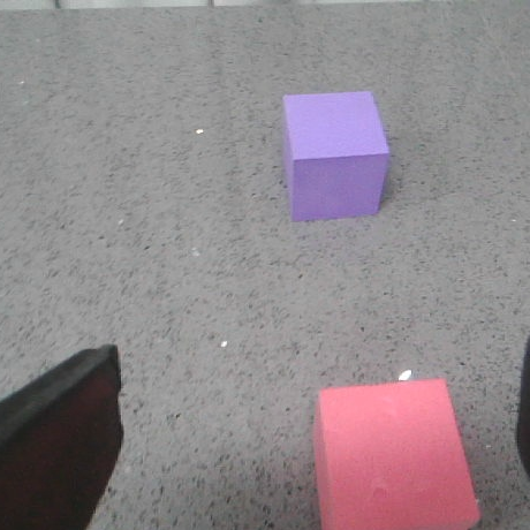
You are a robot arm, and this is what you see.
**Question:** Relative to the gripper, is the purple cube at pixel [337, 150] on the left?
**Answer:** no

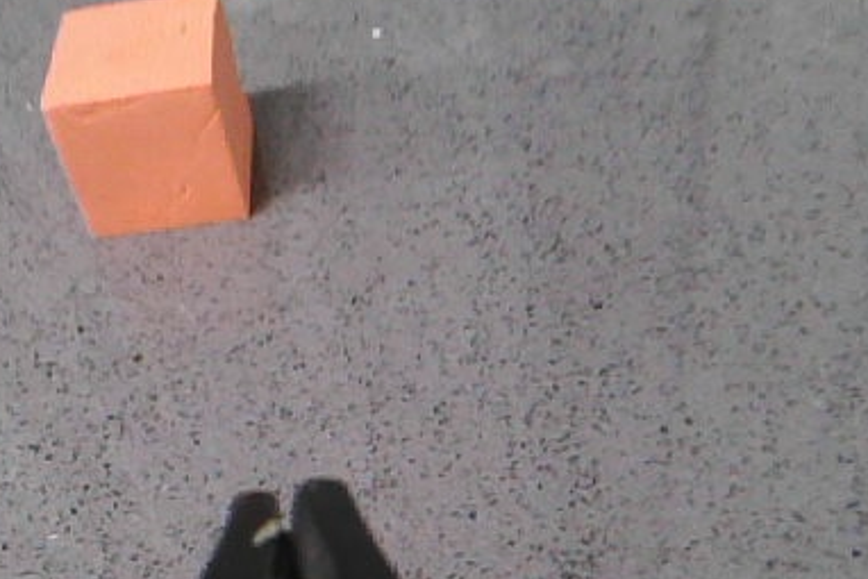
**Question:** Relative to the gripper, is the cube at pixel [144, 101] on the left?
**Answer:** yes

